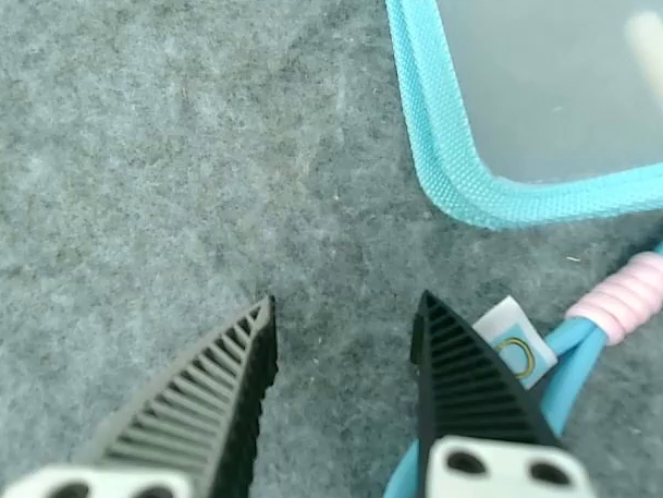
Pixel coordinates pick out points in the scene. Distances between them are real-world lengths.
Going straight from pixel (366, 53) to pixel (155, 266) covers 9.4 centimetres.
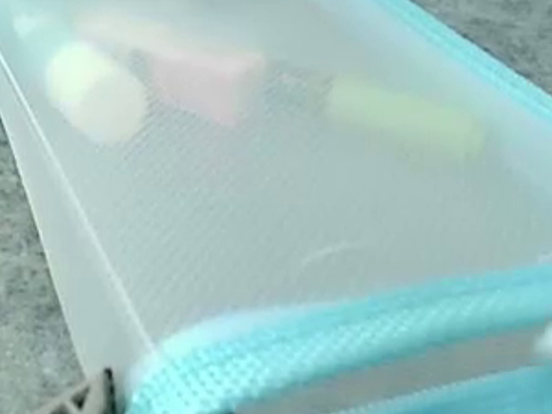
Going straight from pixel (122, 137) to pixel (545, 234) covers 10.5 centimetres.
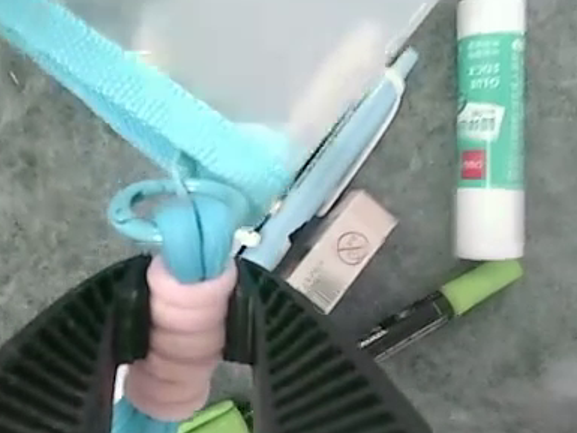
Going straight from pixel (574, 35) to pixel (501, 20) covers 4.0 centimetres.
